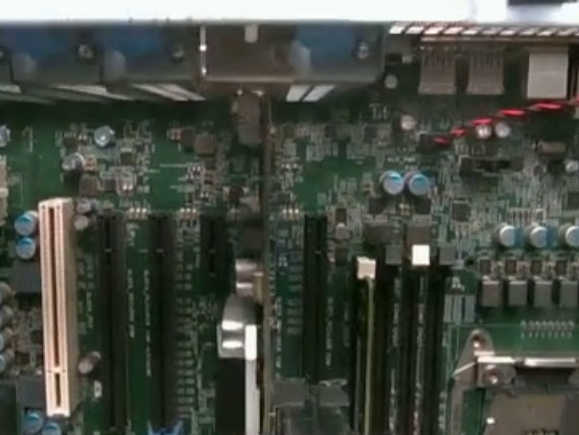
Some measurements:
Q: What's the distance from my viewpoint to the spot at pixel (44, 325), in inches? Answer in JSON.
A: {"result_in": 9.6}
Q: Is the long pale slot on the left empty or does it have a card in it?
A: The pale slot on the left is empty.
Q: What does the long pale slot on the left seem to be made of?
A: It seems to be made mostly of plastic.
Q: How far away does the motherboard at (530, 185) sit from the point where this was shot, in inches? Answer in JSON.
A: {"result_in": 10.0}
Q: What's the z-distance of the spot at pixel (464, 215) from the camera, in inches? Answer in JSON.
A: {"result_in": 10.0}
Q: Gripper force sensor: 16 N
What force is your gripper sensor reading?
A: My gripper force sensor is reading 16 N.
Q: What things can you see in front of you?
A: I can see a green circuit board with expansion slots, small round capacitors, a red and black wire, and metal brackets along the top.
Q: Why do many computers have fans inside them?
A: Fans move air through the computer to carry heat away from its parts.
